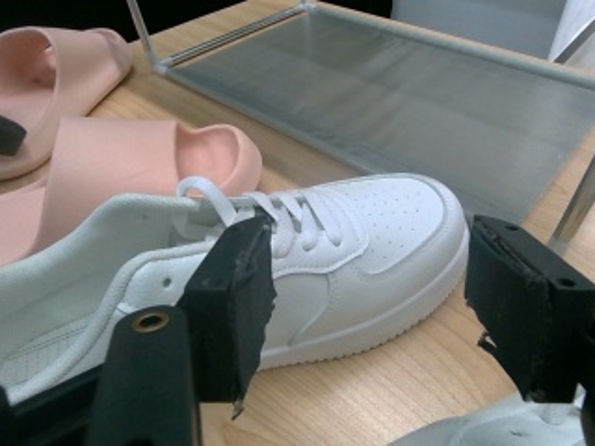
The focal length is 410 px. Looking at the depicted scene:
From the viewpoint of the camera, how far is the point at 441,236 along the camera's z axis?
0.700ft

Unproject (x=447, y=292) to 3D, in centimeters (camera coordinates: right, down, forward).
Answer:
(8.9, 4.1, 23.1)

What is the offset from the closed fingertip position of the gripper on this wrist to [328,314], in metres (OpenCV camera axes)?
(-0.004, 0.038, 0.086)

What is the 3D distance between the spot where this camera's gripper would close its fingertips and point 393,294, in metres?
0.104

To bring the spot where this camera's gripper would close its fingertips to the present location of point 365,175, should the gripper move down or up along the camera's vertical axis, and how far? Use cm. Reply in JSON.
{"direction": "up", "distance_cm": 4.6}

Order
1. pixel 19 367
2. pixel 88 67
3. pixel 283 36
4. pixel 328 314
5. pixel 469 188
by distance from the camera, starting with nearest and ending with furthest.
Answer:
pixel 328 314
pixel 19 367
pixel 469 188
pixel 88 67
pixel 283 36

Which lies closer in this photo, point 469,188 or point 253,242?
point 253,242

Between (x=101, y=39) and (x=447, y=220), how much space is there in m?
0.446

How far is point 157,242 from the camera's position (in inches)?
8.22

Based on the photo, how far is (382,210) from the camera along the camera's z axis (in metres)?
0.218

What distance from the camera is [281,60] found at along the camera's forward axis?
1.627 ft

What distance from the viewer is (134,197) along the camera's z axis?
185 mm

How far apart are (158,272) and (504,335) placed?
0.119m

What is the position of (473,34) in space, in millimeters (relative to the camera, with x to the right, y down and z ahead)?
(751, -808, 1656)

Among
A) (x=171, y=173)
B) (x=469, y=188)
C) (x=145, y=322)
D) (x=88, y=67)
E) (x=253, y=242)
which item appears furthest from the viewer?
(x=88, y=67)

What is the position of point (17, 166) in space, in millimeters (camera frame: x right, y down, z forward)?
(-248, -51, 383)

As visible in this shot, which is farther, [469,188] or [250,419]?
[469,188]

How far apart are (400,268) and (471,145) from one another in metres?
0.194

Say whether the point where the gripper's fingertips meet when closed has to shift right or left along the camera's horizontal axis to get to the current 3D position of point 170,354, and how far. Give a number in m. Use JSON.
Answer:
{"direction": "left", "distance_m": 0.039}

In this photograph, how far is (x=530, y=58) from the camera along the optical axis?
431 mm

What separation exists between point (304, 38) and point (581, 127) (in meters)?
0.352

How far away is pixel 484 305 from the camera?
8.8 cm

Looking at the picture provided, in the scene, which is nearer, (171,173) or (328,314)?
(328,314)

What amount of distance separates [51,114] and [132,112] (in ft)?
0.241

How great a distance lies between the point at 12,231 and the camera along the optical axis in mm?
291

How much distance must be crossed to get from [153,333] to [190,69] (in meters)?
0.493

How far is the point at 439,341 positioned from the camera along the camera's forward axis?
0.225 metres
